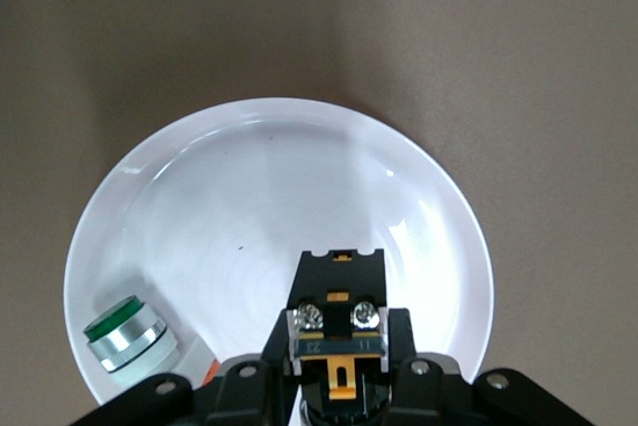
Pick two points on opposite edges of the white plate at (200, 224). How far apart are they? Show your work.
True size: about 17.3 cm
Edges: (69, 257), (480, 232)
Apparent size = sqrt((480 - 69)^2 + (257 - 232)^2) = 412 px
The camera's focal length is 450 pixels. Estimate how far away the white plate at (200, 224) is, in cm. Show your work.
Distance from the camera = focal length * true size / apparent size = 450 * 17.3 / 412 = 18.9 cm
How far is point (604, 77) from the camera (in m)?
0.205
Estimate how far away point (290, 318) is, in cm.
12.9
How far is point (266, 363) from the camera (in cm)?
12.0
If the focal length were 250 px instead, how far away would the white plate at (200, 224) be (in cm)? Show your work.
Distance from the camera = focal length * true size / apparent size = 250 * 17.3 / 412 = 10.5 cm
